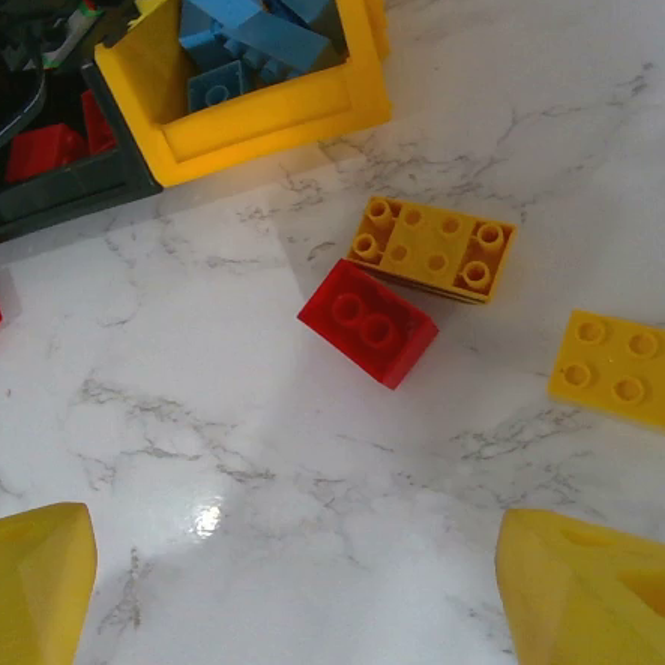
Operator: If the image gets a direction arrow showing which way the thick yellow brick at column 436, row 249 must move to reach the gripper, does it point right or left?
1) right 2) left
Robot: 2
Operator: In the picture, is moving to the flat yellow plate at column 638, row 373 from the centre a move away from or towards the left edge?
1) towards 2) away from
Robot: 2
